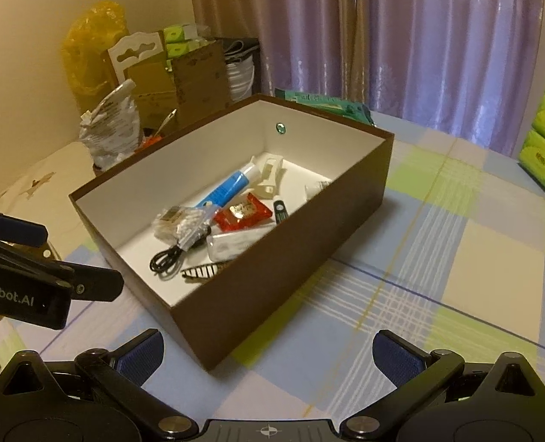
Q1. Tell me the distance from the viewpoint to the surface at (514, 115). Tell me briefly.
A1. The depth is 102.6 cm.

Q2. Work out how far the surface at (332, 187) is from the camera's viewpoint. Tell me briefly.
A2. I'd estimate 30.6 cm.

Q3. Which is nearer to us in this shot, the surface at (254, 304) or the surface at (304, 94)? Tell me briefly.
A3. The surface at (254, 304) is nearer.

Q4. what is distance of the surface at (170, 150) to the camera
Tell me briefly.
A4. Estimated at 42.5 cm.

